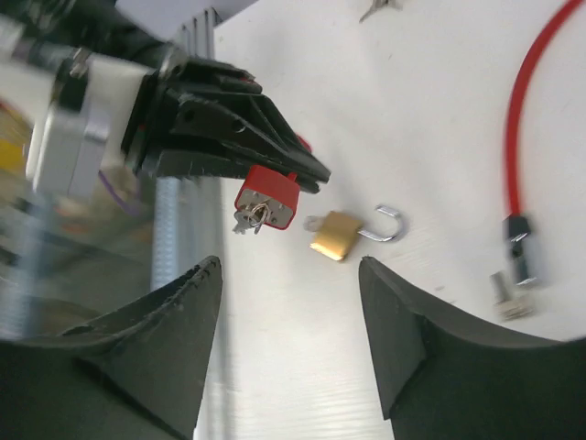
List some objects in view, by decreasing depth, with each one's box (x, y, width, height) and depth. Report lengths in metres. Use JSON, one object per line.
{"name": "brass padlock", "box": [305, 205, 102, 56], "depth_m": 0.378}
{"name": "red cable", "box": [505, 0, 78, 215], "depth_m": 0.362}
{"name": "small metal key", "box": [233, 202, 38, 33], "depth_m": 0.195}

